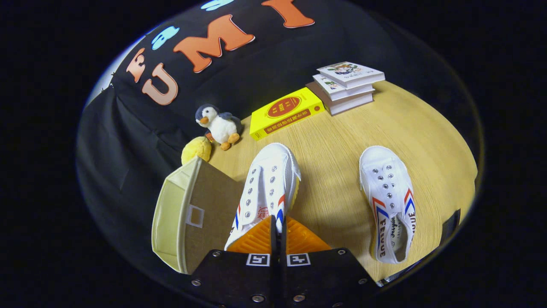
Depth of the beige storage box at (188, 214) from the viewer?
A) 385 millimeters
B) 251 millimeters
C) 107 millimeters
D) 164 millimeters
D) 164 millimeters

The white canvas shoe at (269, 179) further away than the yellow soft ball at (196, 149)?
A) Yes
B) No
B) No

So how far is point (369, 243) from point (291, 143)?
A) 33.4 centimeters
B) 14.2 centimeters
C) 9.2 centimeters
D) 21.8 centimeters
A) 33.4 centimeters

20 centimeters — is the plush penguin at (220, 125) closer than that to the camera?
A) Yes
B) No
B) No

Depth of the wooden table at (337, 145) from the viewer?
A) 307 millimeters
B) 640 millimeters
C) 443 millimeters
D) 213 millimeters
A) 307 millimeters

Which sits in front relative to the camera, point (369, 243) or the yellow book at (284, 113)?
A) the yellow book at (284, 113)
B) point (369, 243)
B) point (369, 243)

